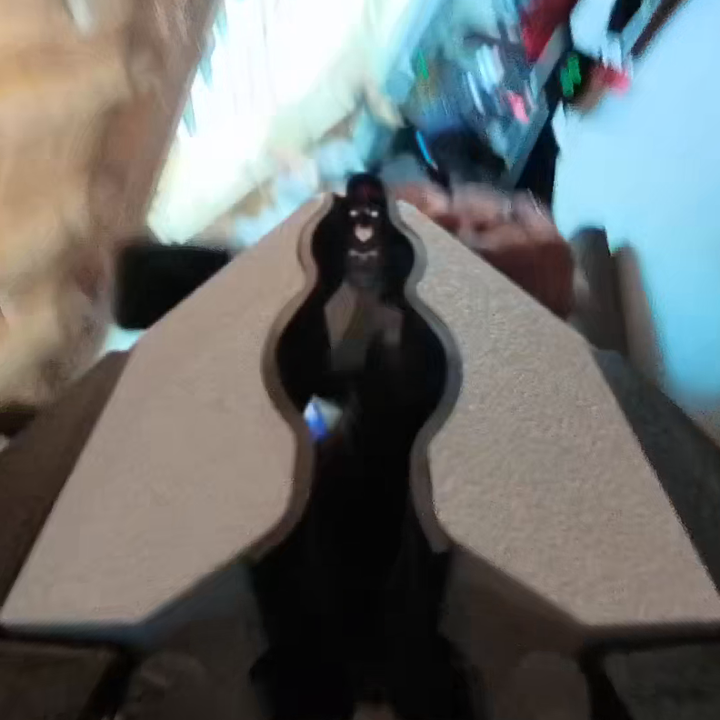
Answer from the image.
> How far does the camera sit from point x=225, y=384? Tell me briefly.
Its depth is about 3.6 in.
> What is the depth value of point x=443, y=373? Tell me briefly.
Point x=443, y=373 sits about 3.7 in away.
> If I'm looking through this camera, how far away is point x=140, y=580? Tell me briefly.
Its depth is about 2.8 in.
